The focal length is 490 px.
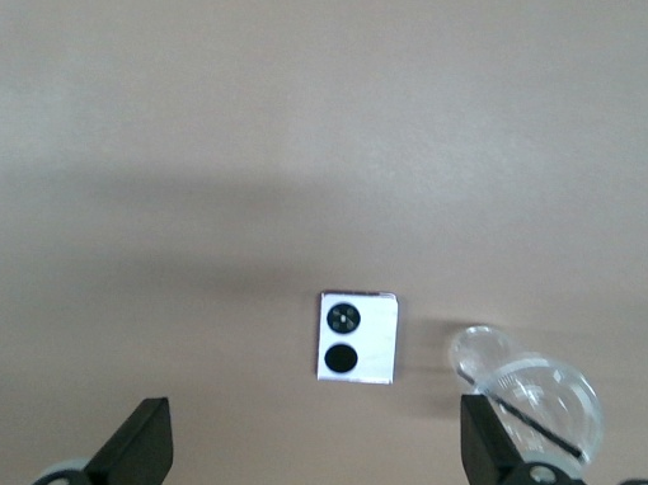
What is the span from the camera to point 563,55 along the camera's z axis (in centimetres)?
43.7

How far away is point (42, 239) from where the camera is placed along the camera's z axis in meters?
0.484

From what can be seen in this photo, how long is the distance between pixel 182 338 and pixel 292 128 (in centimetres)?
23.1

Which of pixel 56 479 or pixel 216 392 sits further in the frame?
pixel 216 392

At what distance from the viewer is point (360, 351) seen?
0.477 m

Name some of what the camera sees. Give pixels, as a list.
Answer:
- clear cup (530,395)

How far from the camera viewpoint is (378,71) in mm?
447

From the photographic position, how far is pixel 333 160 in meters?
0.461

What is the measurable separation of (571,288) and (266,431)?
0.334 m

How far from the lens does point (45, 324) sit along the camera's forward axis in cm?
49.7

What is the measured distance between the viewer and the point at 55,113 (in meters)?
0.466

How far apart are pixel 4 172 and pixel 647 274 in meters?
0.627

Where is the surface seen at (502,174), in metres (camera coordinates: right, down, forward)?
(0.169, -0.065, 0.456)

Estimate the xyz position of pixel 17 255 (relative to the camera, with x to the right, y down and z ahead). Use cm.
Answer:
(-29.6, 1.2, 48.8)

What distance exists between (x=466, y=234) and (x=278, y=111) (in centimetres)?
21.3

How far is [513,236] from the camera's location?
0.464 meters

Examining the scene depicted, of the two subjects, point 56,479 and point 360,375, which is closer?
point 56,479

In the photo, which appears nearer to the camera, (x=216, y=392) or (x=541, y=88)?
(x=541, y=88)
